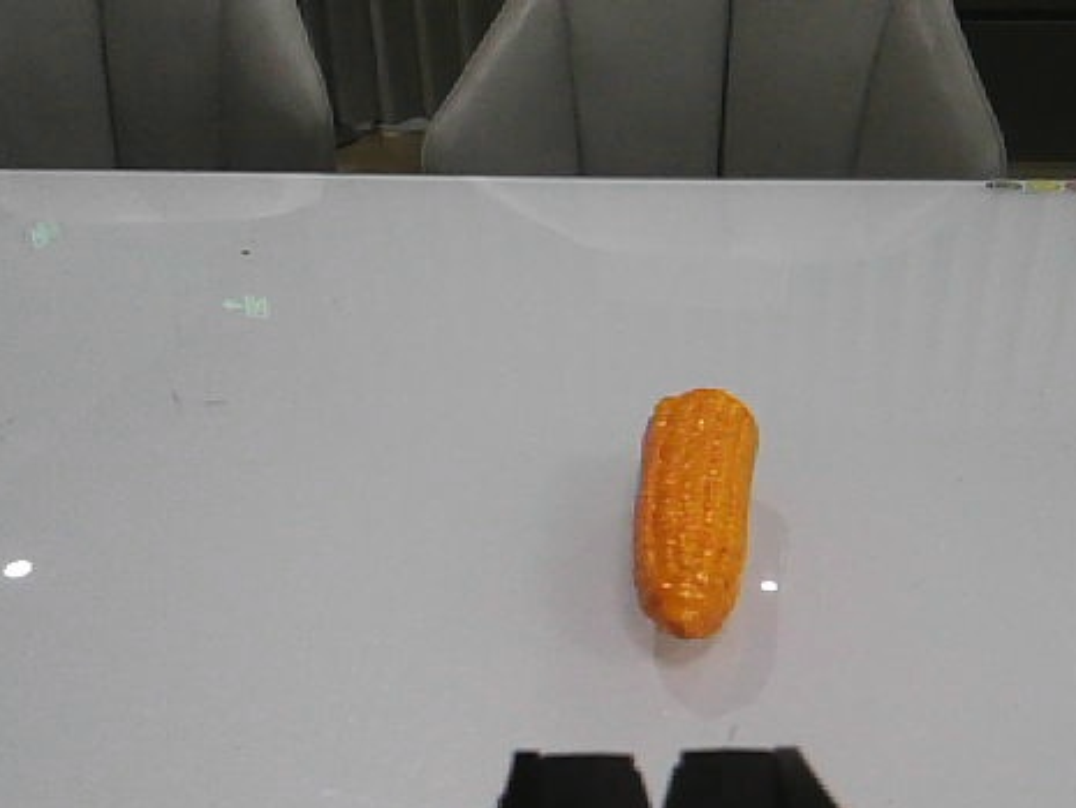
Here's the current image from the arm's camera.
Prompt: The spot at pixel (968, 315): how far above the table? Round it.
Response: 0 cm

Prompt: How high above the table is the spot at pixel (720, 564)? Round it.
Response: 3 cm

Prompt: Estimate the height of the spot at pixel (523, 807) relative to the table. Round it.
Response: 17 cm

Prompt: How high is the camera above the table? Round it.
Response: 25 cm

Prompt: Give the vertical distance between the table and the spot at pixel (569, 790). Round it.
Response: 17 cm

